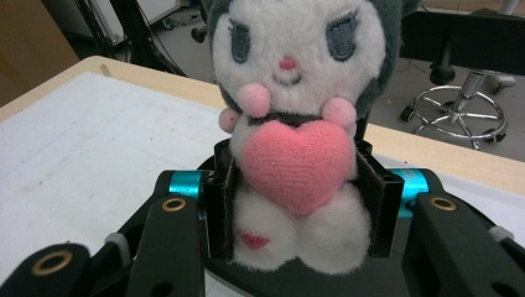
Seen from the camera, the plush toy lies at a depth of 7.2 centimetres.
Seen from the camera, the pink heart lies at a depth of 7.1 centimetres.
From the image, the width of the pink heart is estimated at 2.7 centimetres.
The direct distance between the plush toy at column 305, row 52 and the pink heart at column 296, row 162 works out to 2.9 centimetres.
